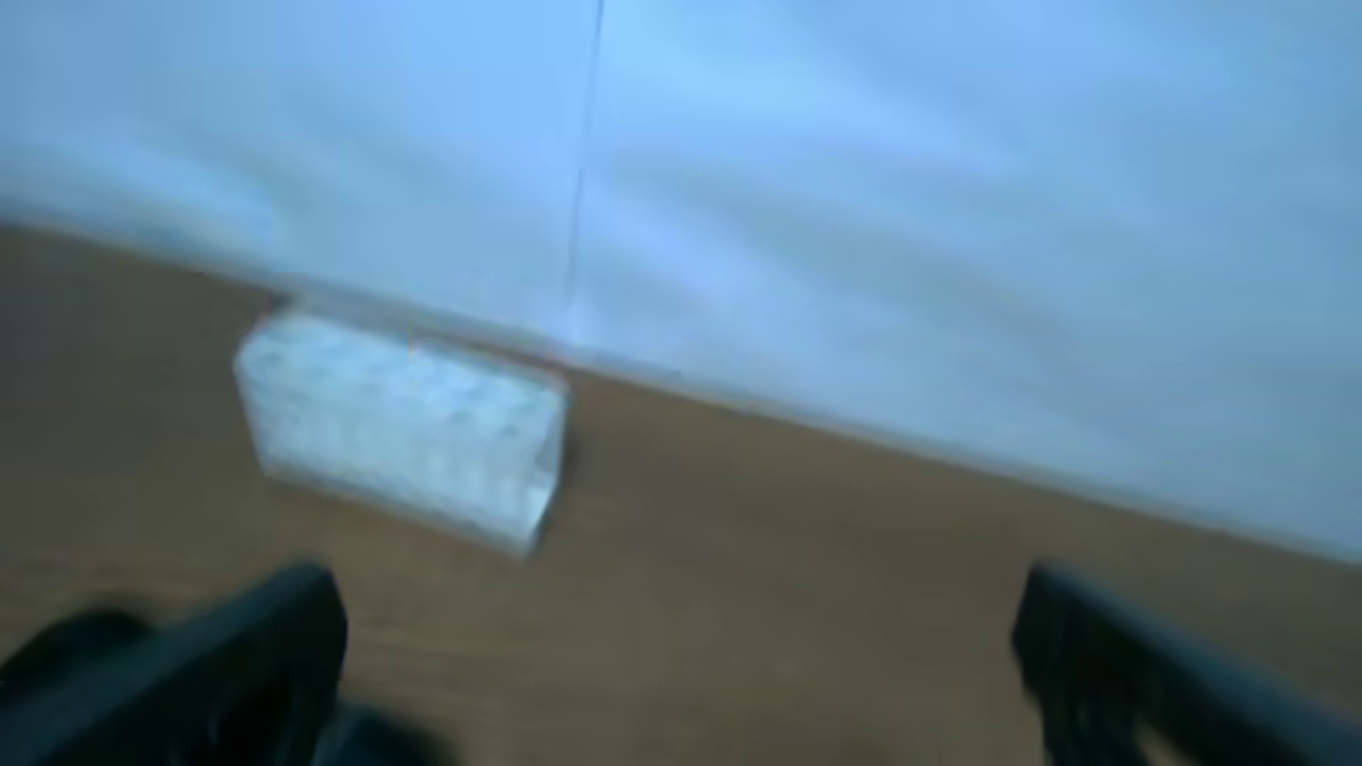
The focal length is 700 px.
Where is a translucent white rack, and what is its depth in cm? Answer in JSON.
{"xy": [409, 424], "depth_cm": 39.5}
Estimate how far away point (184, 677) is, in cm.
7.1
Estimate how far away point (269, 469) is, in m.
0.44
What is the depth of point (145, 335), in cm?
52.2
